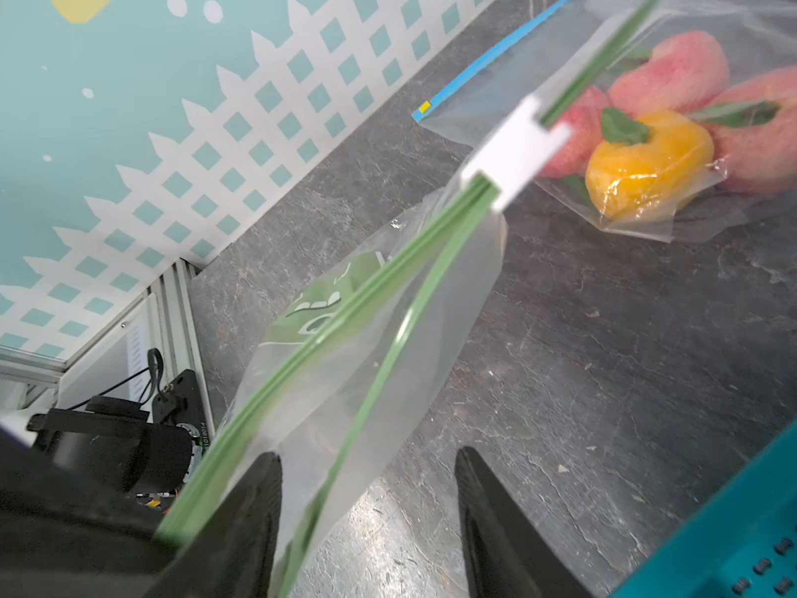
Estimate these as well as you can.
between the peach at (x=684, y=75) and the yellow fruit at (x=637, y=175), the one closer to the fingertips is the yellow fruit.
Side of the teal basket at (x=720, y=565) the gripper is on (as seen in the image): left
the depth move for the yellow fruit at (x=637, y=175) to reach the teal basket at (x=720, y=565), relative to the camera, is closer
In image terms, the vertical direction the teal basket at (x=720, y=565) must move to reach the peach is up.
